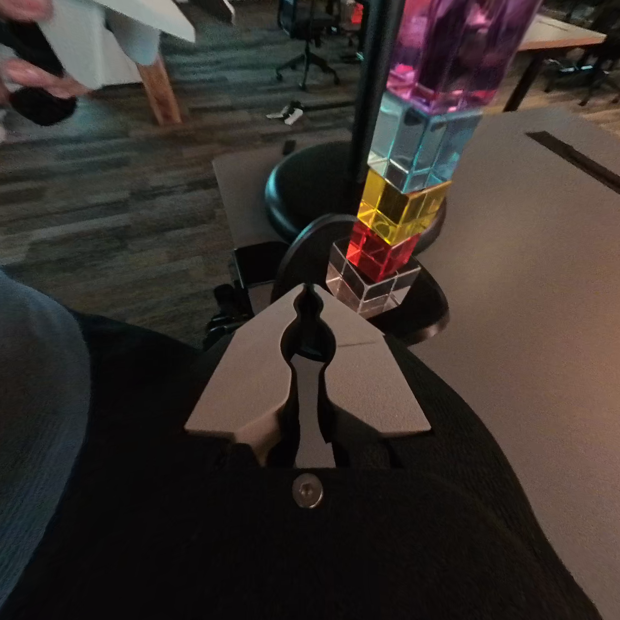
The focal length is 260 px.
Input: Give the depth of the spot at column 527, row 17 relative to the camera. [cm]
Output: roughly 6.5 cm
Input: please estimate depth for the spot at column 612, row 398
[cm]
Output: roughly 22.6 cm
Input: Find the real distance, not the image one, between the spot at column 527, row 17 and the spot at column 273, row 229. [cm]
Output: roughly 29.0 cm
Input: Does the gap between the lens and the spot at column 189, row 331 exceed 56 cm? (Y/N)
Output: Y
